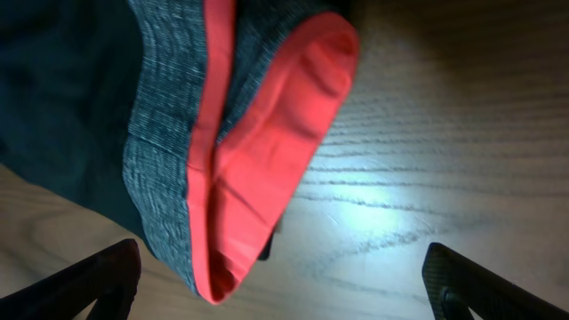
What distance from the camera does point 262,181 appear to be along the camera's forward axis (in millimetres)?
132

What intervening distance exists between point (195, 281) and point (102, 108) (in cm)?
9.9

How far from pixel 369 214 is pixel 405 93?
7.0cm

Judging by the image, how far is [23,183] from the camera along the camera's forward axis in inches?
10.24

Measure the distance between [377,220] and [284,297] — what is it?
99 millimetres

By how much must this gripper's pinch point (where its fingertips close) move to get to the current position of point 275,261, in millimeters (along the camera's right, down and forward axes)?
(-5, 37, 107)

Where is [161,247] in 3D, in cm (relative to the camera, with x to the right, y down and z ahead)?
(-6.6, 4.9, 15.7)

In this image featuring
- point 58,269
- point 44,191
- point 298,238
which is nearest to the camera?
point 298,238

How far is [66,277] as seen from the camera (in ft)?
0.217

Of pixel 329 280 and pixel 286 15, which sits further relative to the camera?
pixel 329 280

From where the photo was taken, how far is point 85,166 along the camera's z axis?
15.2cm

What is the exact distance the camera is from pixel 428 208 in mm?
152

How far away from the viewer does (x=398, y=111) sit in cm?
13.7

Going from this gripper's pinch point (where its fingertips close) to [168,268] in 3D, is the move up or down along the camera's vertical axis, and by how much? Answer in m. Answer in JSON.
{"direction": "down", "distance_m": 0.059}

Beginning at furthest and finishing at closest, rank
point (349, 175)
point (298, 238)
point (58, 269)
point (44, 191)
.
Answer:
point (58, 269) > point (44, 191) > point (298, 238) > point (349, 175)

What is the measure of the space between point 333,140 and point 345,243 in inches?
2.65

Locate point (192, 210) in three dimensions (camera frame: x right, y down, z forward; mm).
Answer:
(-40, 23, 129)

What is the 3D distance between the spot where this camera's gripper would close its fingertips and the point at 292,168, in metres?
0.044

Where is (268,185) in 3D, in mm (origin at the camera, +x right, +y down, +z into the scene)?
(-6, 12, 132)

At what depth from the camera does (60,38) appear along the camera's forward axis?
123mm

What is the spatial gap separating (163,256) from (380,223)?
0.125 meters

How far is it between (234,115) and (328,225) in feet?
0.307

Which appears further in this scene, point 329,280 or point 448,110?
point 329,280

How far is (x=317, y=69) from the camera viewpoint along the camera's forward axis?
0.346 feet

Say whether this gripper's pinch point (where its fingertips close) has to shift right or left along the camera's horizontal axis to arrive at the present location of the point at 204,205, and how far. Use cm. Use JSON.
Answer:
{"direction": "left", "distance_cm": 3.4}

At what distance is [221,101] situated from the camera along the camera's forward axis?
0.113 meters

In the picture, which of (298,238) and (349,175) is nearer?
(349,175)
